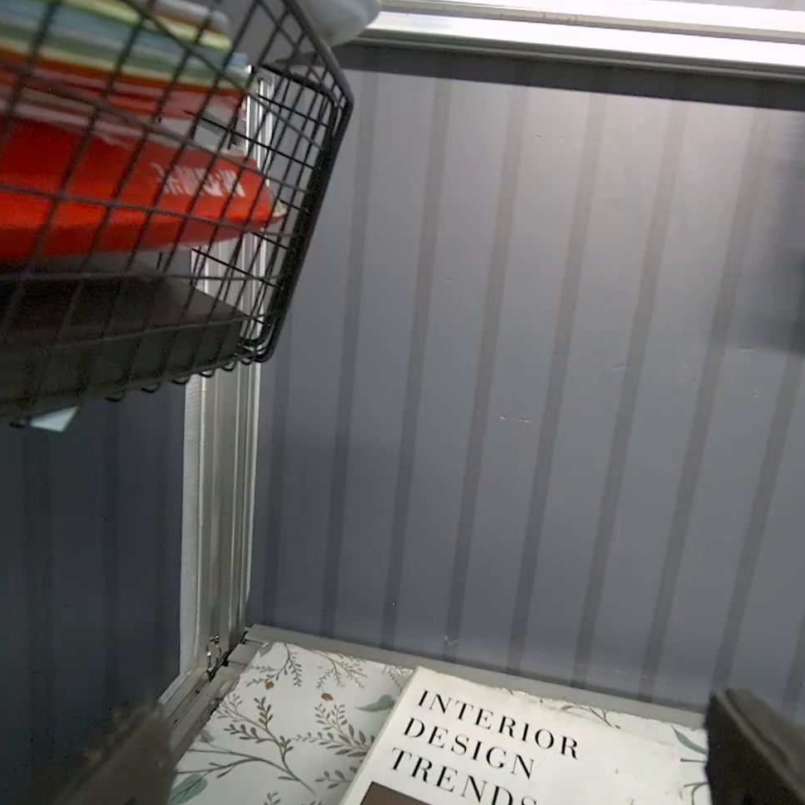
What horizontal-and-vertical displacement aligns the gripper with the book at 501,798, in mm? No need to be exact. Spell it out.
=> right by thirty-seven millimetres, then down by two hundred eleven millimetres
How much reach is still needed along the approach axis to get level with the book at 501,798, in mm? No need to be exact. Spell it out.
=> one hundred seven millimetres
